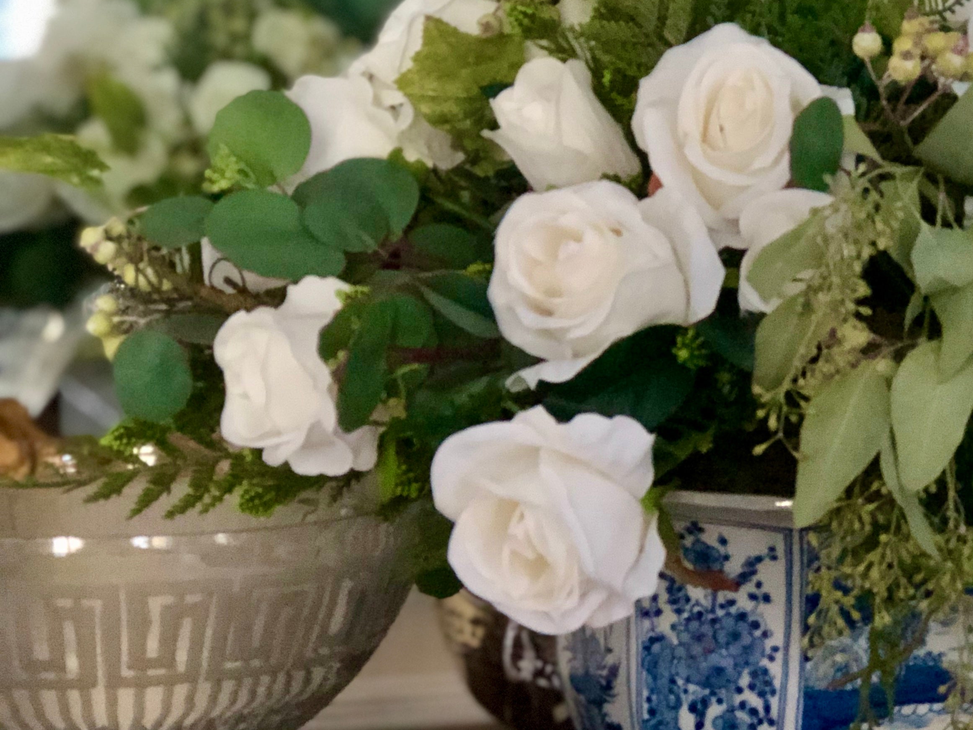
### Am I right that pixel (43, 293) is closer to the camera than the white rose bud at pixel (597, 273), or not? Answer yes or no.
no

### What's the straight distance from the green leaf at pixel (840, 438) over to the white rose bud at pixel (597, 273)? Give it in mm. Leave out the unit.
111

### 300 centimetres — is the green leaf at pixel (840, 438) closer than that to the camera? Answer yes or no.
yes

